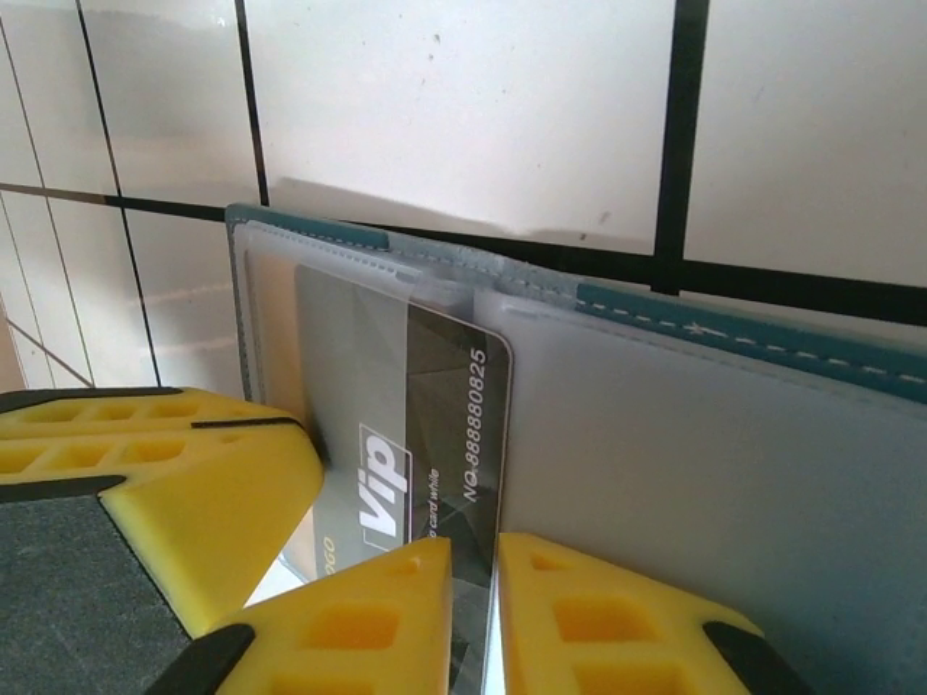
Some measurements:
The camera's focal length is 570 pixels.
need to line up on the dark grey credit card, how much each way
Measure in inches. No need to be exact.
left 0 inches, then up 1 inch
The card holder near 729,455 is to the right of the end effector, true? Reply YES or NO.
YES
